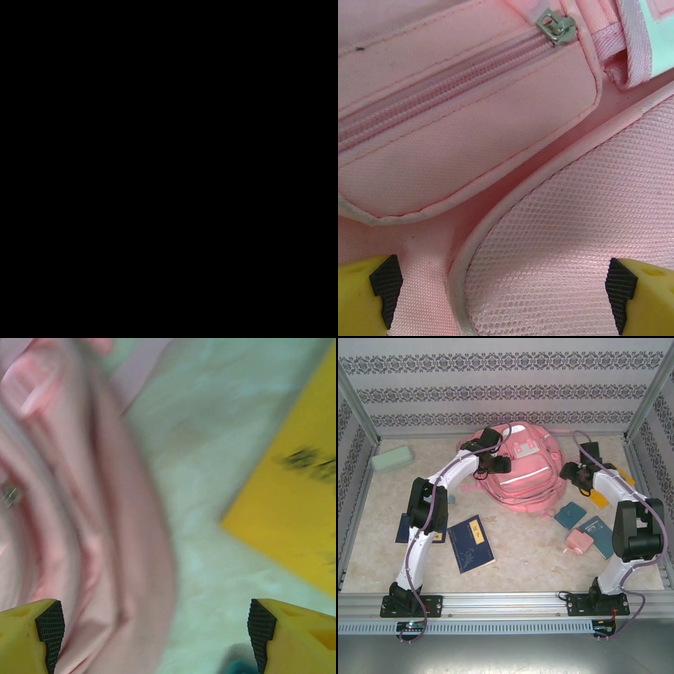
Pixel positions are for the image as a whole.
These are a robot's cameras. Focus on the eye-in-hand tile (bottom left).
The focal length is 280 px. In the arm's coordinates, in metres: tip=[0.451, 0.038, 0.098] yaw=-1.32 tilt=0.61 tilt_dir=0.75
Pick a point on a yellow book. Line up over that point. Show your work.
Yellow book: at (323, 491)
Going straight down, the gripper lands at: (200, 574)
Offset right in the image ~ 0.069 m
Offset up in the image ~ 0.048 m
Image right, in the arm's axes = (cos(yaw), sin(yaw)) = (cos(-1.32), sin(-1.32)) = (0.248, -0.969)
Image up, in the arm's axes = (-sin(yaw), cos(yaw)) = (0.969, 0.248)
Move = offset right * image right + offset up * image up = 0.069 * (0.248, -0.969) + 0.048 * (0.969, 0.248) = (0.064, -0.055) m
Goal = tip + move = (0.451, 0.038) + (0.064, -0.055) = (0.515, -0.017) m
Distance to move = sqrt(0.064**2 + (-0.055)**2) = 0.084 m
Lined up already (within 0.02 m)? 0.084 >= 0.02, so no
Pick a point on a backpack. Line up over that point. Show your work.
Backpack: at (70, 513)
Going straight down, the gripper lands at: (200, 574)
Offset right in the image ~ -0.075 m
Offset up in the image ~ 0.039 m
Image right, in the arm's axes = (cos(yaw), sin(yaw)) = (cos(-1.32), sin(-1.32)) = (0.248, -0.969)
Image up, in the arm's axes = (-sin(yaw), cos(yaw)) = (0.969, 0.248)
Move = offset right * image right + offset up * image up = -0.075 * (0.248, -0.969) + 0.039 * (0.969, 0.248) = (0.019, 0.082) m
Goal = tip + move = (0.451, 0.038) + (0.019, 0.082) = (0.470, 0.120) m
Distance to move = sqrt(0.019**2 + 0.082**2) = 0.084 m
Lined up already (within 0.02 m)? 0.084 >= 0.02, so no
